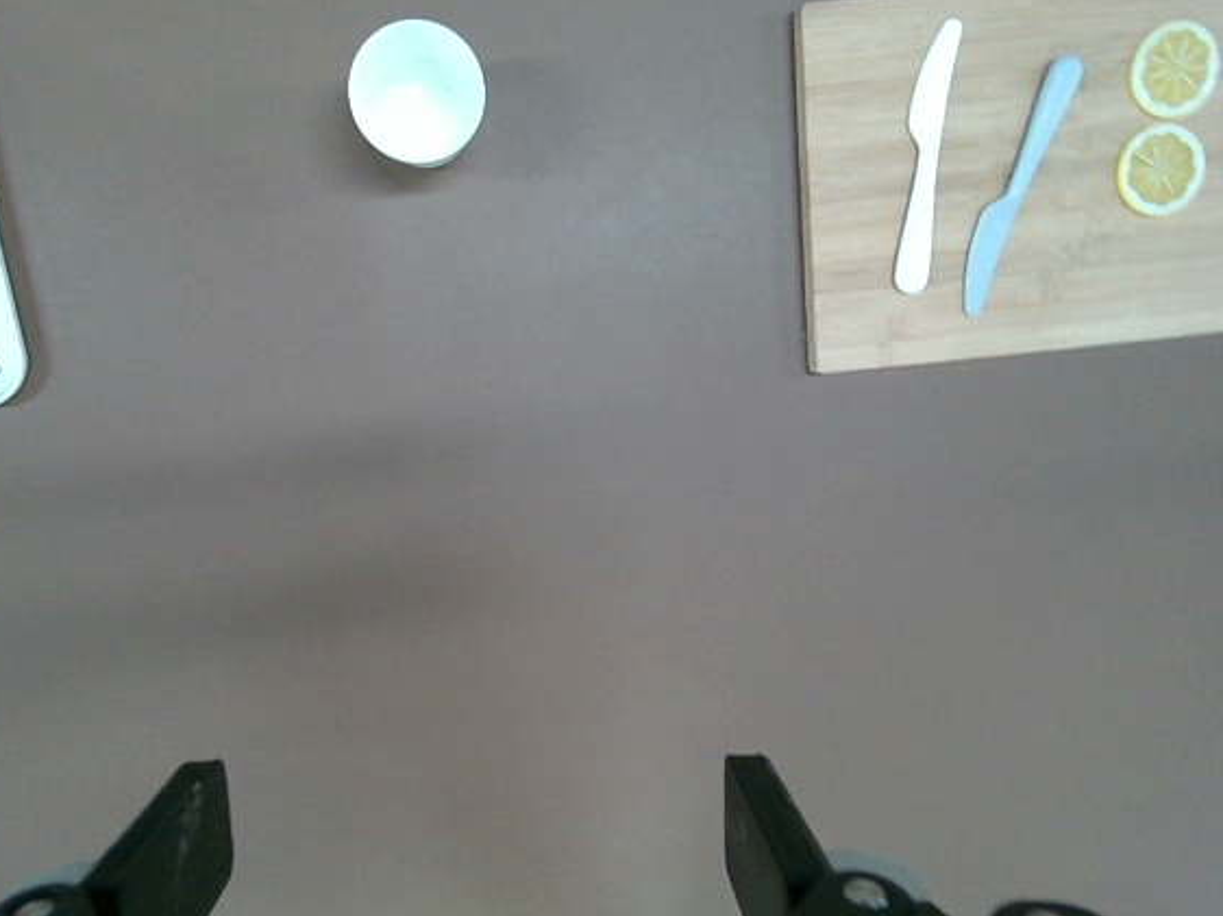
How wide does the cup near (x=418, y=94) measure in inches? 3 inches
Guess how far the grey knife near (x=1065, y=72) is from the lens. I need it in inches. 22 inches
